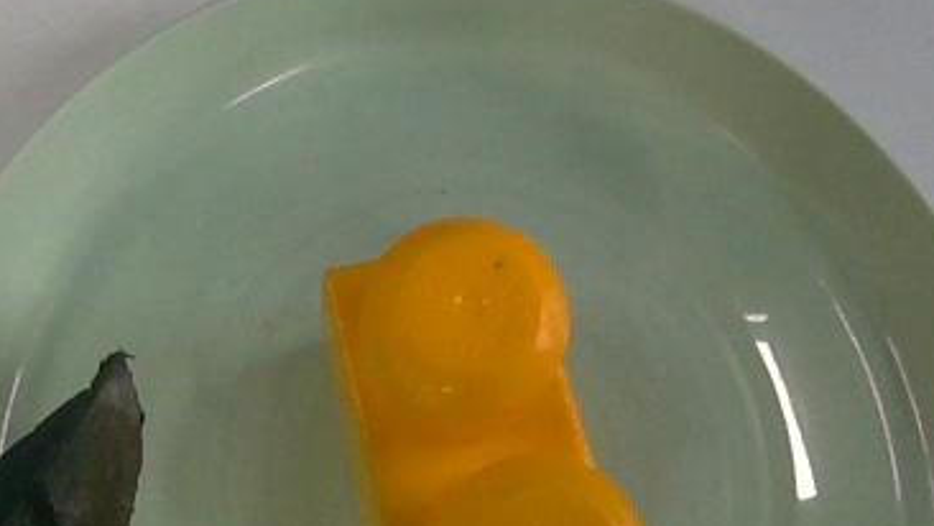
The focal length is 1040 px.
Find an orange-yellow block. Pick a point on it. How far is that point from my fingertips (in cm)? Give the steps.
Where the fingertips would meet: at (553, 431), depth ≈ 10.0 cm
Orange-yellow block: at (491, 468), depth ≈ 12.6 cm
Forward = object depth - fingertip depth = 12.6 - 10.0 = 2.6 cm
Right of the fingertips ≈ -0.5 cm
Down from the fingertips ≈ 1.0 cm
Total distance = sqrt(forward^2 + right^2 + down^2) = sqrt(2.6^2 + (-0.5)^2 + 1.0^2) = 2.8 cm
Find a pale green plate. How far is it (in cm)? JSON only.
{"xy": [185, 225], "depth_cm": 18.4}
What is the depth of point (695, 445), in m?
0.184
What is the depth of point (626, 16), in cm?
20.3
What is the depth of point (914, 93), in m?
0.228
